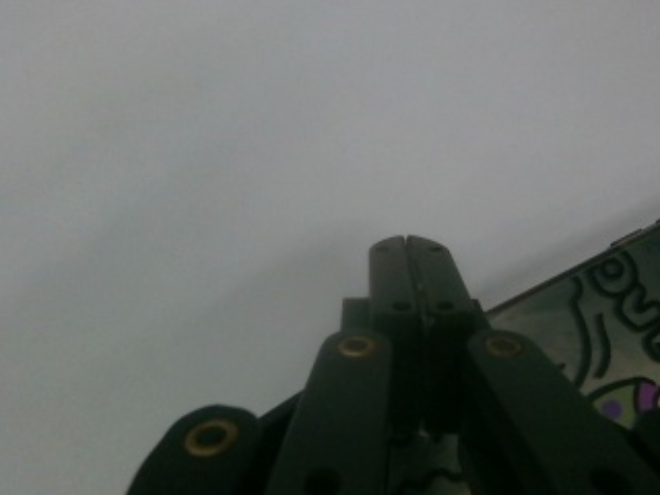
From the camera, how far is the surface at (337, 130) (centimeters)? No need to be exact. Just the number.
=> 14
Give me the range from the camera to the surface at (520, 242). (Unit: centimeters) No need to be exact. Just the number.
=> 13
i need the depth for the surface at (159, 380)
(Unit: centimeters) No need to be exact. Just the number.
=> 11
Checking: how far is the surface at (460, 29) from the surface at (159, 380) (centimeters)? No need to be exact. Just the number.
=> 14
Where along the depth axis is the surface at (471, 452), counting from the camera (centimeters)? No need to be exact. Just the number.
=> 7
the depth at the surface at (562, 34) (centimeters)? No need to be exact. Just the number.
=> 15
